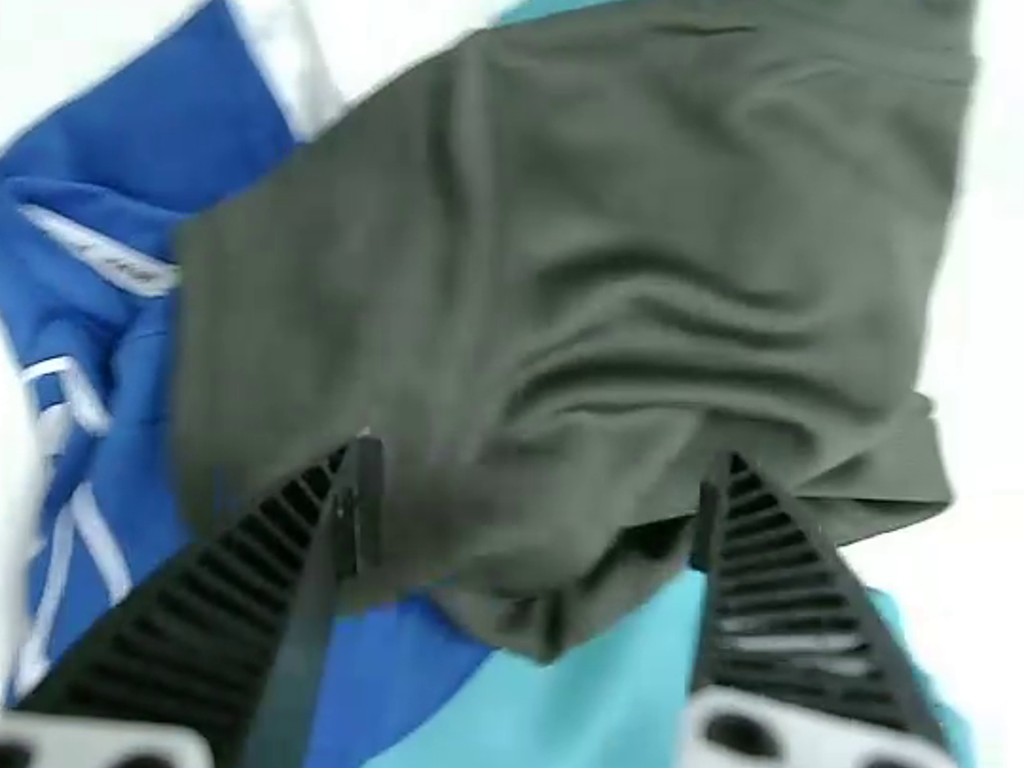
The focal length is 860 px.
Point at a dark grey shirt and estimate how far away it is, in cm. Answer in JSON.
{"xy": [579, 268], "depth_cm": 22.4}
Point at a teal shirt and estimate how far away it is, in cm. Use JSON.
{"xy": [617, 731], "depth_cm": 24.8}
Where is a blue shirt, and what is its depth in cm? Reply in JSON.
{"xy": [107, 251], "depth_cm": 25.4}
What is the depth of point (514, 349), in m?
0.23
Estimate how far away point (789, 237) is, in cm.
21.5
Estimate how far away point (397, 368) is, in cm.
23.1
